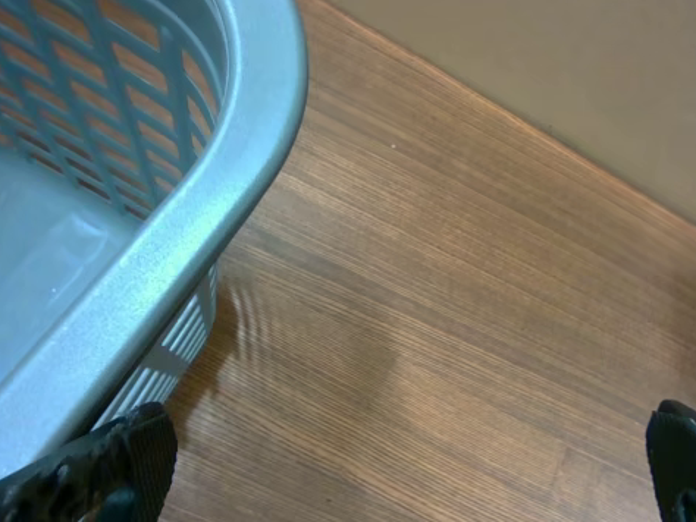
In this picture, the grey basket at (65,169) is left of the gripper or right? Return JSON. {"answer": "left"}
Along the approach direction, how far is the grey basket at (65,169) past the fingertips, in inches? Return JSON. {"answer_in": 9.6}
